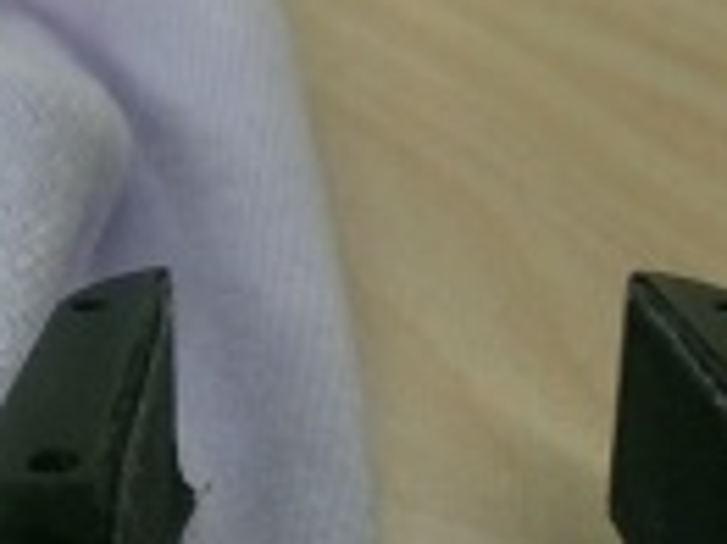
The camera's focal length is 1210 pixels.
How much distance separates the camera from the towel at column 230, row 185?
128 mm.
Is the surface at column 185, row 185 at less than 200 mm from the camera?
Yes.
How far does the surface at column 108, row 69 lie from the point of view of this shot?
144 mm.
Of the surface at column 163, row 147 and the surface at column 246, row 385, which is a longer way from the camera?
The surface at column 163, row 147.
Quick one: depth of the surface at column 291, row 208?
127 mm.
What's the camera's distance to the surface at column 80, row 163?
127 mm.
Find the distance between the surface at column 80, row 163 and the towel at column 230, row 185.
16 mm.
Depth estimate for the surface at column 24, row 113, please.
130 mm.
